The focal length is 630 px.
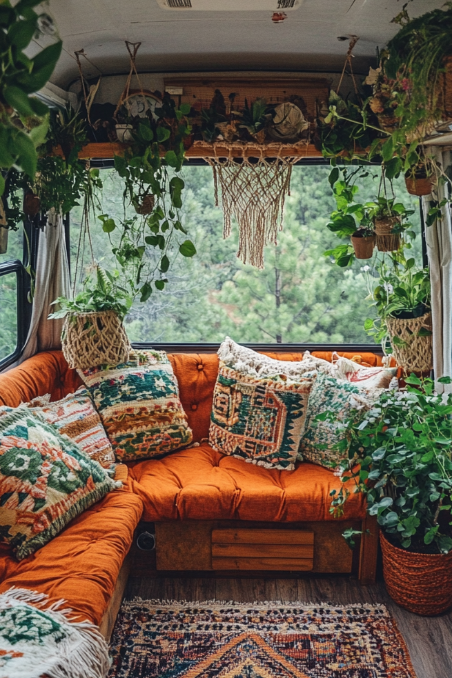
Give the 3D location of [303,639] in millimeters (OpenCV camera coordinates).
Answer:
(309, 1189, 2502)

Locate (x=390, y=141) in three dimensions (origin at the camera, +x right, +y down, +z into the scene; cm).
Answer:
(57, -68, 217)

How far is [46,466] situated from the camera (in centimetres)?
248

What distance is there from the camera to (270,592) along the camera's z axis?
280cm

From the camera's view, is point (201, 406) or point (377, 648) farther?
point (201, 406)

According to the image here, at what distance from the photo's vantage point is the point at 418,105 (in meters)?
1.84

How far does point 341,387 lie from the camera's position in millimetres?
3069

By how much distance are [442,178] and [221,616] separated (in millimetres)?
2172

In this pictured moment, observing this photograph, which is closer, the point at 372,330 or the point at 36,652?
the point at 36,652

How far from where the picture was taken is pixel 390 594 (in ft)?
8.99

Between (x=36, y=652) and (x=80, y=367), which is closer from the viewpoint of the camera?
(x=36, y=652)

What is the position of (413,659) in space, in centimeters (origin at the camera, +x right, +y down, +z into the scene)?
(71, 122, 239)

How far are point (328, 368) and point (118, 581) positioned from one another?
4.76 feet

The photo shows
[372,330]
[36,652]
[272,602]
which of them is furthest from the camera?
[372,330]

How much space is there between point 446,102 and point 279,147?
1.38m

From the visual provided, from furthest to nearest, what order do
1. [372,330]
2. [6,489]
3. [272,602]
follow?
[372,330] > [272,602] > [6,489]

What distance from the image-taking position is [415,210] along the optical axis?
11.1 feet

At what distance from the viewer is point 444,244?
2987 millimetres

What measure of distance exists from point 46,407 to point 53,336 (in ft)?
2.05

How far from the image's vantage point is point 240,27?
2471 mm

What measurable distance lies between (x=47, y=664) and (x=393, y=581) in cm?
151

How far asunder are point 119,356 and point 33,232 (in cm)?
82

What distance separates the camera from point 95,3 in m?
2.17
